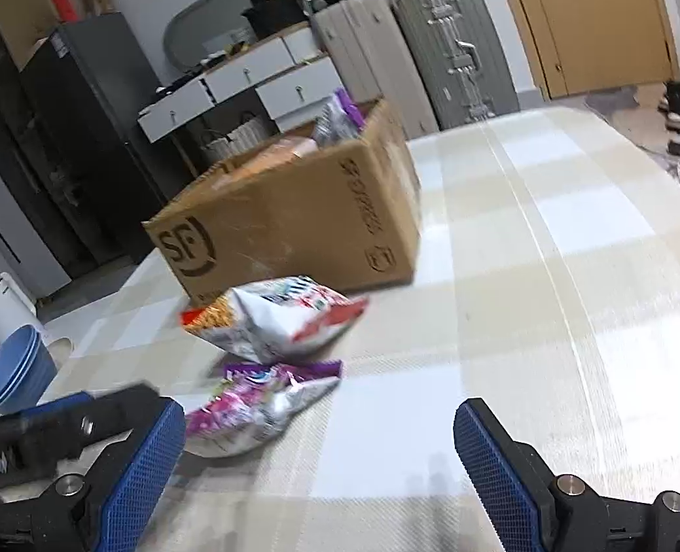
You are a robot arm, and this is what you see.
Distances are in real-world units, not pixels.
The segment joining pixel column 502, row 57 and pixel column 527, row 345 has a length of 152.7 cm.
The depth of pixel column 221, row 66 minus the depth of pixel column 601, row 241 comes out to 129.8 cm.
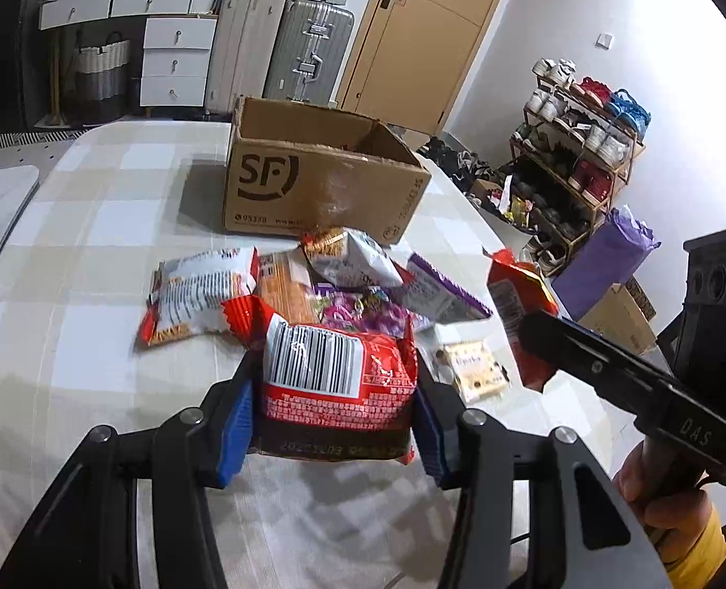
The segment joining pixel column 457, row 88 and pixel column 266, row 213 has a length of 325.7 cm.
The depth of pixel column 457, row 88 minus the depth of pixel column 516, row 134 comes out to 86.8 cm.
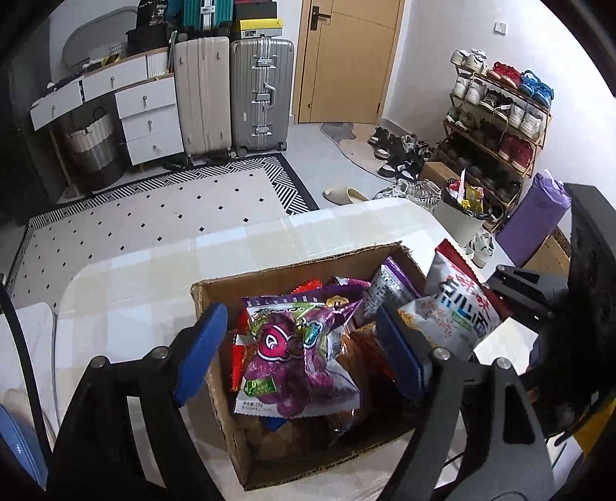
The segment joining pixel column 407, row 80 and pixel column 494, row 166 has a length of 158.2 cm.
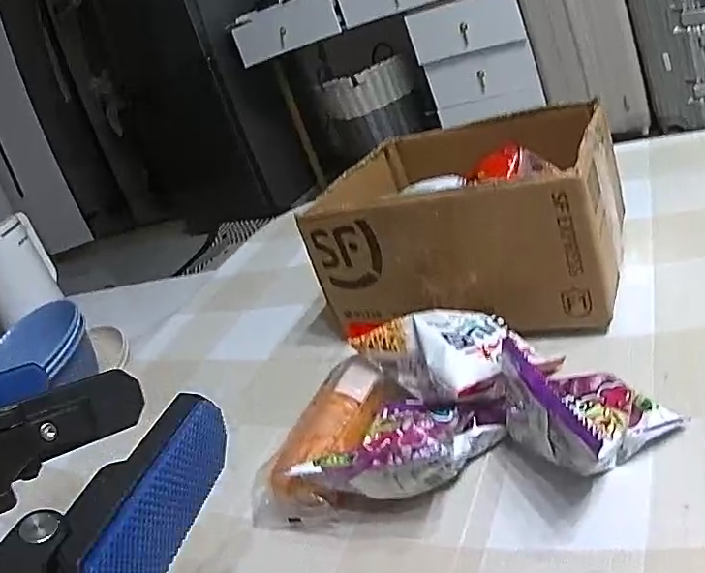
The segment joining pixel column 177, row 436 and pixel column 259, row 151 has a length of 220.4 cm.
